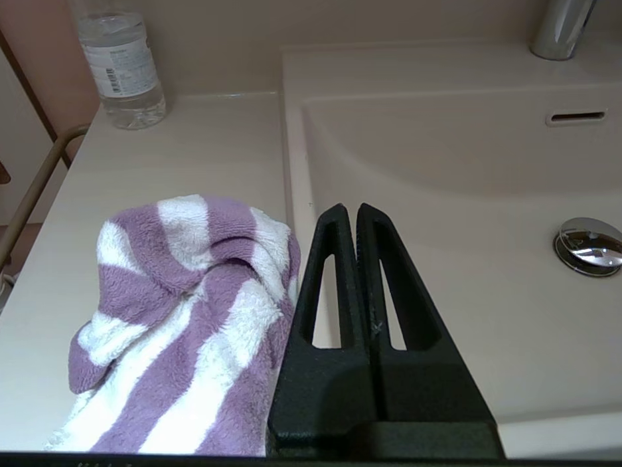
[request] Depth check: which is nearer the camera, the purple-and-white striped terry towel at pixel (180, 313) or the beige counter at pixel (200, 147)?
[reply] The purple-and-white striped terry towel.
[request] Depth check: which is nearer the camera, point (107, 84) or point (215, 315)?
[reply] Point (215, 315).
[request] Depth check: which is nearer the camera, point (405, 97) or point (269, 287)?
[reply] Point (269, 287).
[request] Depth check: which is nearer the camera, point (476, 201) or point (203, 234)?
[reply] Point (203, 234).
